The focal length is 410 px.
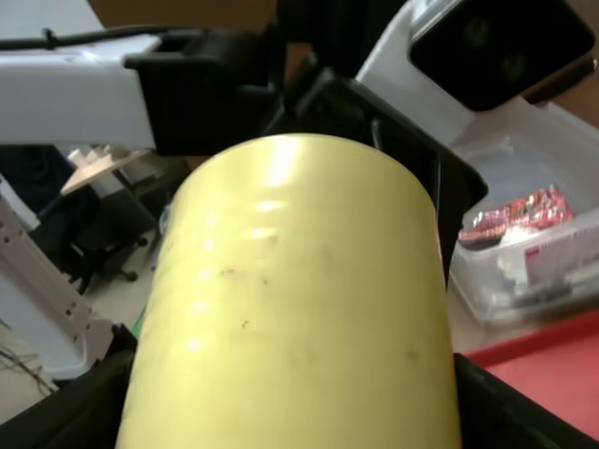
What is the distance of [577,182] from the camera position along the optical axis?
1.598 feet

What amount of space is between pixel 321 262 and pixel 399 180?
0.101 ft

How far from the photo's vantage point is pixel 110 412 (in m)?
0.078

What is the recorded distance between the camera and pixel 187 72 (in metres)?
0.202

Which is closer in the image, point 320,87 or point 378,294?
point 378,294

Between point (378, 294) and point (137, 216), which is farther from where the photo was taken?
point (137, 216)

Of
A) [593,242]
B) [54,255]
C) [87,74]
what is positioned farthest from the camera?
[54,255]

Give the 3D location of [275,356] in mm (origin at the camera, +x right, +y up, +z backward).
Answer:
(-4, -21, -65)

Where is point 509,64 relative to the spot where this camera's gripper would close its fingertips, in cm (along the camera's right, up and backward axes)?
(6.8, 8.5, -3.2)

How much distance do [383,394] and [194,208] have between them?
0.055 m

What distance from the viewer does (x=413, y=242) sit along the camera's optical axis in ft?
0.292

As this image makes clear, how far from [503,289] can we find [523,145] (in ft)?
0.852

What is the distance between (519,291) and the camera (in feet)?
1.390

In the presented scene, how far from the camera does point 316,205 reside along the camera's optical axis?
0.081 metres

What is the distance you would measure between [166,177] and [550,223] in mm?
2162

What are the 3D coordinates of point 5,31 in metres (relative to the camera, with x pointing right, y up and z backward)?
(-1.678, 1.102, -2.242)

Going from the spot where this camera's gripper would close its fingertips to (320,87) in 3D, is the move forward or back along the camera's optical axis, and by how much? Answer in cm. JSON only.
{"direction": "forward", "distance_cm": 4.2}

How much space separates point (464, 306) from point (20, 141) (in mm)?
442

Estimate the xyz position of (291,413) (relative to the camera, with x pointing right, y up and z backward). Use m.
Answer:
(-0.001, -0.029, -0.061)

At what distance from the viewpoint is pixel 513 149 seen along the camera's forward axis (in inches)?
23.79

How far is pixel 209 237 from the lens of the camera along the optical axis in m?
0.083

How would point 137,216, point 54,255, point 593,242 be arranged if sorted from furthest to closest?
point 137,216
point 54,255
point 593,242

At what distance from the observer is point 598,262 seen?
39.9 cm

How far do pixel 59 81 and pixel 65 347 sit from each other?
0.275m

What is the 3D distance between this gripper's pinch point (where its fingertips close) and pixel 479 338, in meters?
0.389

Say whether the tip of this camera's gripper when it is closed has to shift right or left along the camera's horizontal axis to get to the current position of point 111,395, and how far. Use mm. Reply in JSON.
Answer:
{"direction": "left", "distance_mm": 34}

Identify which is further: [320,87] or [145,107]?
[145,107]
